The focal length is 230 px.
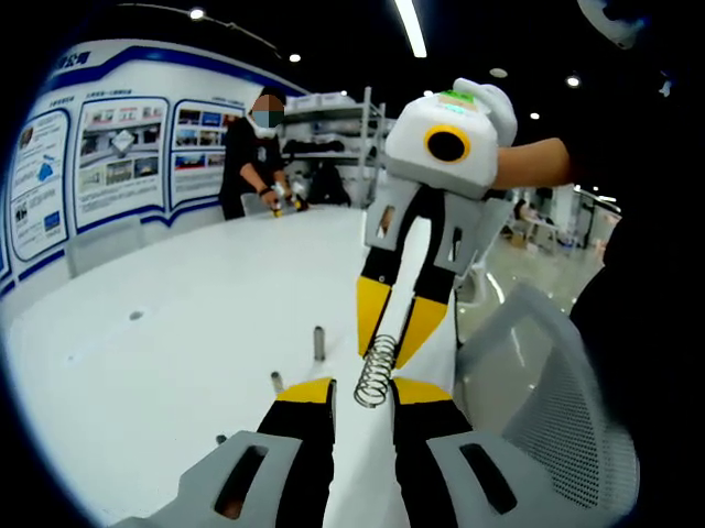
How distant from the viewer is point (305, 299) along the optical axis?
0.479 m

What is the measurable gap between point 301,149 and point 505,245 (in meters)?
4.049

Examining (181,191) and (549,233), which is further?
(549,233)

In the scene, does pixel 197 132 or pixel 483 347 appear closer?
pixel 483 347

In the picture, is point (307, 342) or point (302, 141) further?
point (302, 141)

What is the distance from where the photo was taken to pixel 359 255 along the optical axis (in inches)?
30.09

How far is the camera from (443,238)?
5.77 inches

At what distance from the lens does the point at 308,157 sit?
2.322m

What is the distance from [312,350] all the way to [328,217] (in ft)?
3.716

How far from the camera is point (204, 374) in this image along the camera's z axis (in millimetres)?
254

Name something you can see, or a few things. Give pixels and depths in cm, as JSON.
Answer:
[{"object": "pin", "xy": [318, 341], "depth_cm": 30.7}]

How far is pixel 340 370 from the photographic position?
308 millimetres

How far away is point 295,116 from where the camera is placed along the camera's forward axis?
92.77 inches

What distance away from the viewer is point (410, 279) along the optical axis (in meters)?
0.611

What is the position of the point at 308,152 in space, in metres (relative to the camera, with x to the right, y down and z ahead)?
(-0.533, -1.265, 2.253)

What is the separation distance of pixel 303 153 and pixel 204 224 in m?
1.323

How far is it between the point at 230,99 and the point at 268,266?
252.0 cm

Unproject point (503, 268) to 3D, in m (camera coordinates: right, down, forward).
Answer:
(2.005, -0.012, 2.785)
